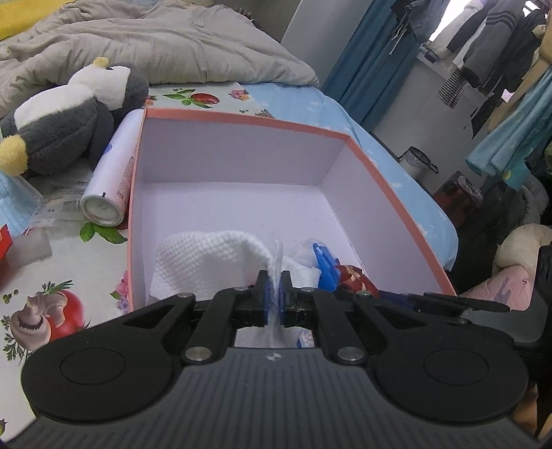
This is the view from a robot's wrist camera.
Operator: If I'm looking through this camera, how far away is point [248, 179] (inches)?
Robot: 15.4 inches
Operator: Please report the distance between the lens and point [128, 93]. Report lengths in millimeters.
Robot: 326 millimeters
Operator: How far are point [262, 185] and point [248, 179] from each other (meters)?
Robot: 0.027 meters
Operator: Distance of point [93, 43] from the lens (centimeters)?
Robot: 35.3 centimeters
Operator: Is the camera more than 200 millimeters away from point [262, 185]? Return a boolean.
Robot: true
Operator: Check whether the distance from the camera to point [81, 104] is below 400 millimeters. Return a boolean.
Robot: true
